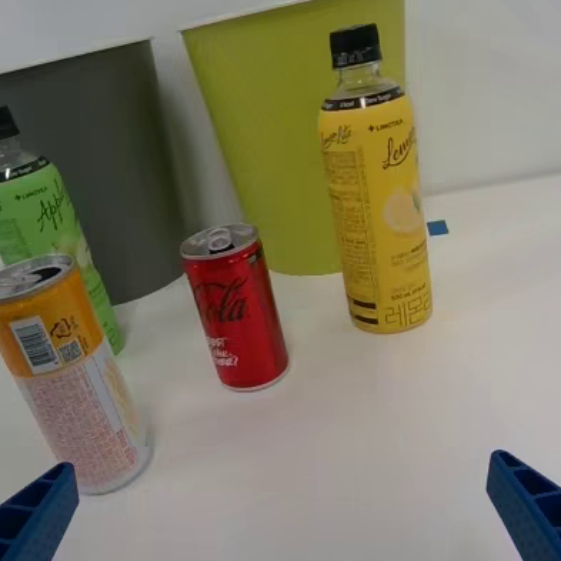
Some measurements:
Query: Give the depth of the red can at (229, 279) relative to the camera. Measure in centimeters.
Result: 34.8 centimeters, roughly.
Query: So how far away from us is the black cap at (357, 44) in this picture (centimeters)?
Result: Depth: 33.7 centimeters.
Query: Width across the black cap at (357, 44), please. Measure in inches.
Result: 0.8 inches wide.
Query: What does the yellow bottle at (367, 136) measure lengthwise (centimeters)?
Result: Somewhere around 20.6 centimeters.
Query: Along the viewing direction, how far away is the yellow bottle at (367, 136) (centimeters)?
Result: About 34.5 centimeters.
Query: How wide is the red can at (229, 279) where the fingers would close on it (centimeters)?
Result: I'd say 4.8 centimeters.
